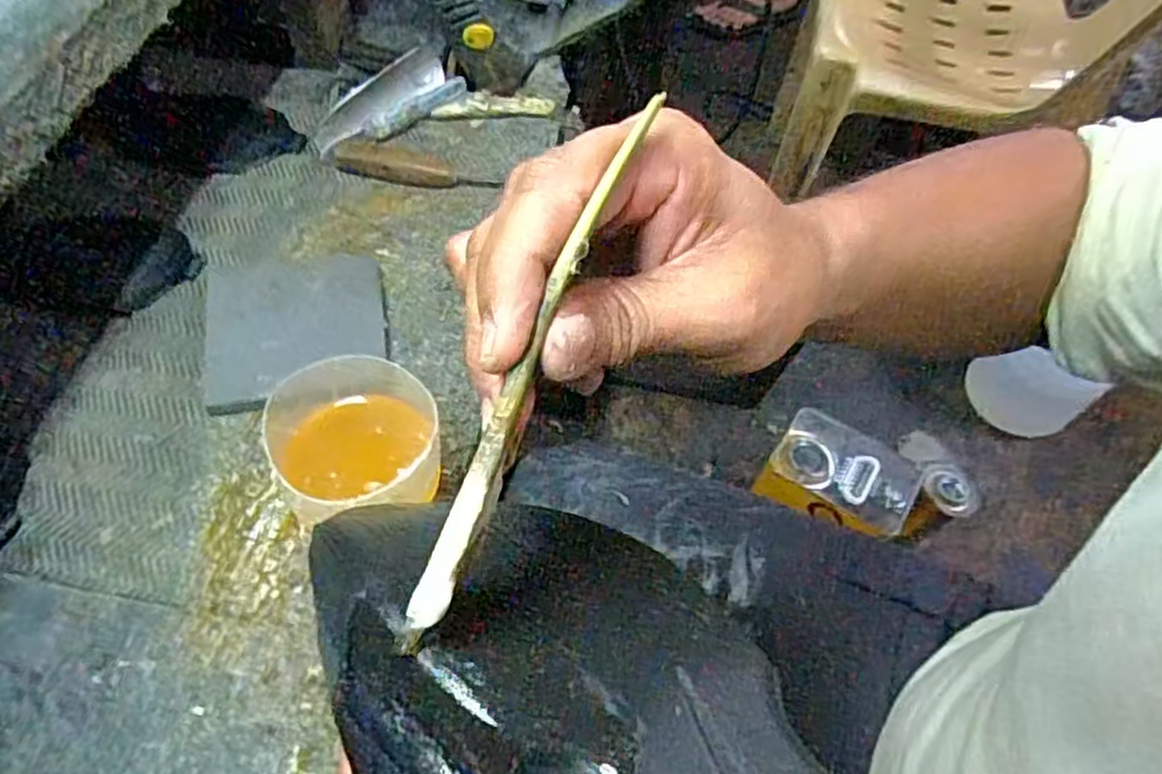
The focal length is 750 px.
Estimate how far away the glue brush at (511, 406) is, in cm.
17.7
